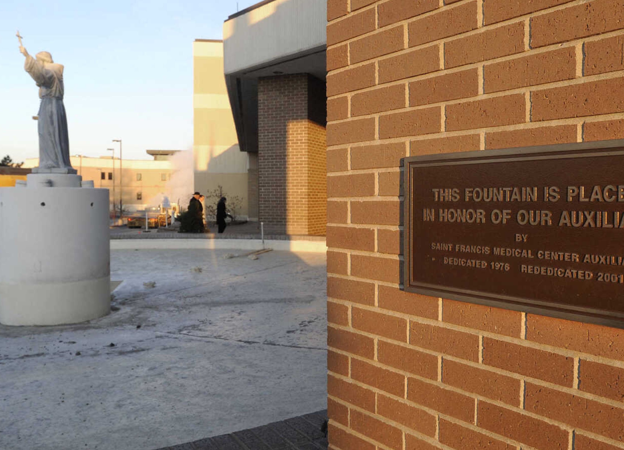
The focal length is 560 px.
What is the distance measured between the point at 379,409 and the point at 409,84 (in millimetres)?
1314

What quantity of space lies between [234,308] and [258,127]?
46.3ft

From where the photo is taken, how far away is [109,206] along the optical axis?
7.92 m

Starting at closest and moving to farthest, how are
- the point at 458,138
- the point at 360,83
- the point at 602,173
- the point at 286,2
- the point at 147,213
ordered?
the point at 602,173
the point at 458,138
the point at 360,83
the point at 286,2
the point at 147,213

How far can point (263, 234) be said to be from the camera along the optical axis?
694 inches

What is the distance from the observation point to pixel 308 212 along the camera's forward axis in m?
18.3

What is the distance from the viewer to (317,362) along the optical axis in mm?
5339

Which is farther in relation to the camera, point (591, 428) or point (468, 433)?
point (468, 433)

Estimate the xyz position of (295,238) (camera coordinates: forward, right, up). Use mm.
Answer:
(16447, -487, -391)

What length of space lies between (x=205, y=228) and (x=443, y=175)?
64.7ft

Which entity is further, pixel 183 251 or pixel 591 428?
pixel 183 251

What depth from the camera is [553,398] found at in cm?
168

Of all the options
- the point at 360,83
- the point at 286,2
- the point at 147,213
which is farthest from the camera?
the point at 147,213

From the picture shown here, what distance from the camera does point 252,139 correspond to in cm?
3081

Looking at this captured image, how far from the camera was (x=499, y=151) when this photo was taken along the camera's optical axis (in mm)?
1792

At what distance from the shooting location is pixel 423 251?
2.07 metres

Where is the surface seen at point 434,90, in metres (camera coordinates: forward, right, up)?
(2.01, 0.45, 0.49)

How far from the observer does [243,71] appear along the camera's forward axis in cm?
1798

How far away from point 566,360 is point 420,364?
23.5 inches

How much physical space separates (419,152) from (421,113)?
5.8 inches

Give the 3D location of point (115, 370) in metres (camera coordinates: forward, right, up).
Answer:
(5.24, -1.81, -1.34)

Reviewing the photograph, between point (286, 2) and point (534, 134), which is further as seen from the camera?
point (286, 2)

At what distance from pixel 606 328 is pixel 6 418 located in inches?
162
